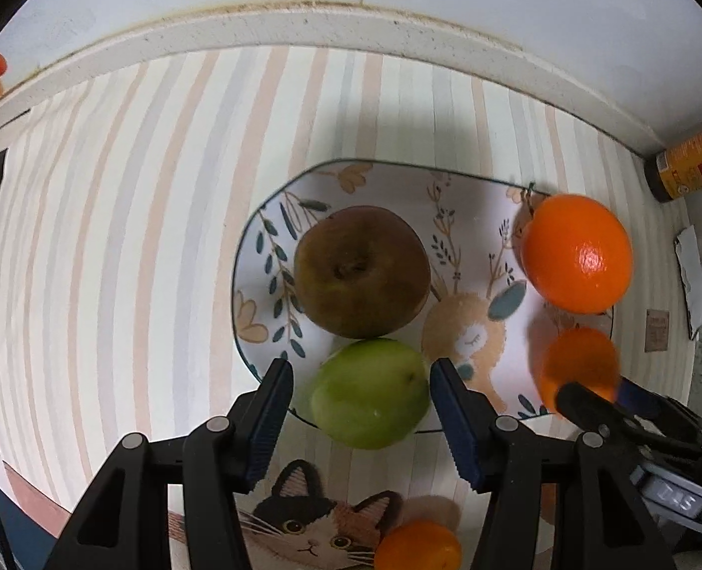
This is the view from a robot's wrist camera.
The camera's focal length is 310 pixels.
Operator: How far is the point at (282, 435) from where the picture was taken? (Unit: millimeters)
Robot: 181mm
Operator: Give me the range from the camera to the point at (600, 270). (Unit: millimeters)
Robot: 134mm
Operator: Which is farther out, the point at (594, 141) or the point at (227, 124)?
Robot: the point at (594, 141)
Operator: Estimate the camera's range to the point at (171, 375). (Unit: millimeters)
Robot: 177mm
